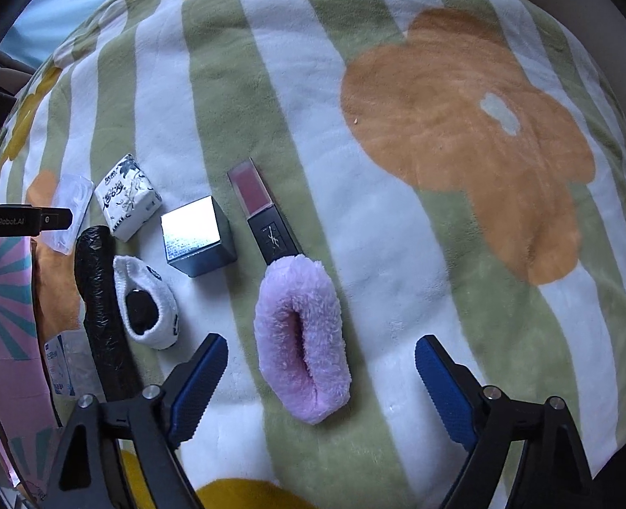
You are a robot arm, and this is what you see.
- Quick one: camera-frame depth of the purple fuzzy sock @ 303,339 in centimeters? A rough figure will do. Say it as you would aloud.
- Eleven centimetres
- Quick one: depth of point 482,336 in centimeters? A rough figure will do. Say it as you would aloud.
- Thirteen centimetres
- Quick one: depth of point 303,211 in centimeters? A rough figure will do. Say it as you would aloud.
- Sixteen centimetres
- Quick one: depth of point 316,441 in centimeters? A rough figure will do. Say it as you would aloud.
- Twelve centimetres
